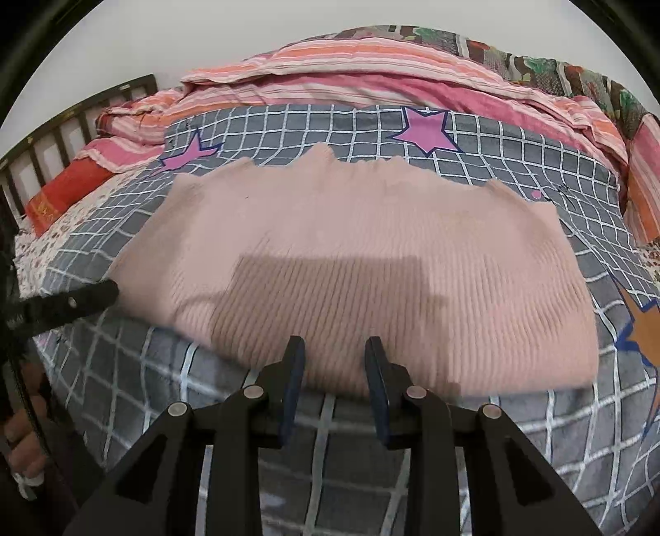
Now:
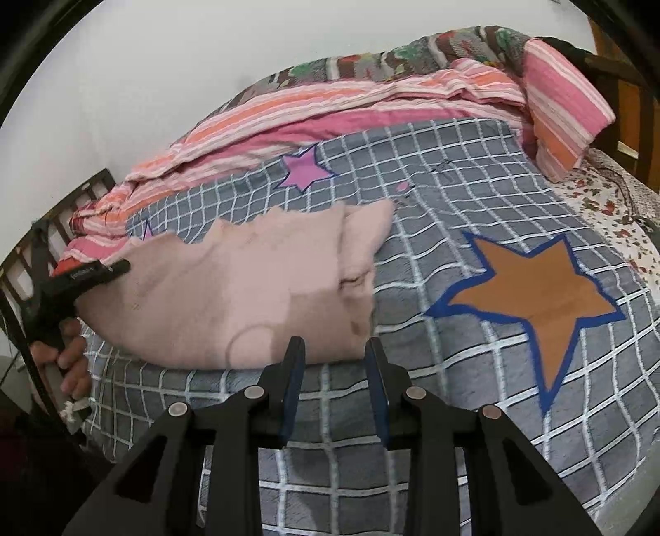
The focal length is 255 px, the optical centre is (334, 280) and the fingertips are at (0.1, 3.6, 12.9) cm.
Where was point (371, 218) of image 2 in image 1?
[548, 219]
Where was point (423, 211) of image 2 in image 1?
[568, 231]
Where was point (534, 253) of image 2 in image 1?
[645, 309]
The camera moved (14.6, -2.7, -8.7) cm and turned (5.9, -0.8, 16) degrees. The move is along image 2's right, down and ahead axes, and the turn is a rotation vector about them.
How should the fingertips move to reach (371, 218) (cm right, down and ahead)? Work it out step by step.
Match in image 1: (548, 219)
Lens distortion: too large to triangulate
Estimated depth ≈ 26.1 cm
Right of the camera ≈ 3.8 cm
Down from the camera ≈ -6.5 cm
Offset = (right, down, depth) - fingertips = (3.8, -6.5, 26.1) - (0.1, 3.6, 12.9) = (3.7, -10.1, 13.2) cm
If I closed now, would that point be between the fingertips? no
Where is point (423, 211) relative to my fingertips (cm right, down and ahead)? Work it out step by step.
Match in image 1: (568, 231)
Lens distortion: too large to triangulate
Estimated depth ≈ 29.3 cm
Right of the camera ≈ 10.9 cm
Down from the camera ≈ -8.6 cm
Offset = (right, down, depth) - fingertips = (10.9, -8.6, 29.3) - (0.1, 3.6, 12.9) = (10.8, -12.2, 16.4) cm
If I closed now, would that point be between the fingertips? no
